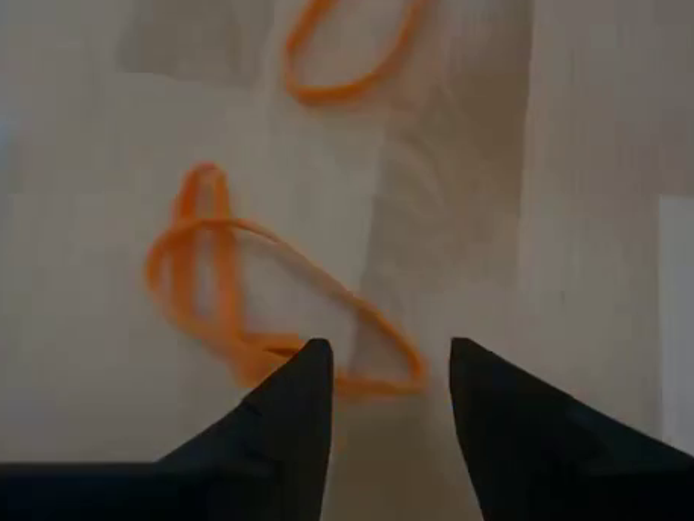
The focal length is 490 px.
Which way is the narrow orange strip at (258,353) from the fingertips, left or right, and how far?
My estimate is 1.3 in to the left.
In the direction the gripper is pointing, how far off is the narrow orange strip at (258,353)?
Roughly 0.6 in.
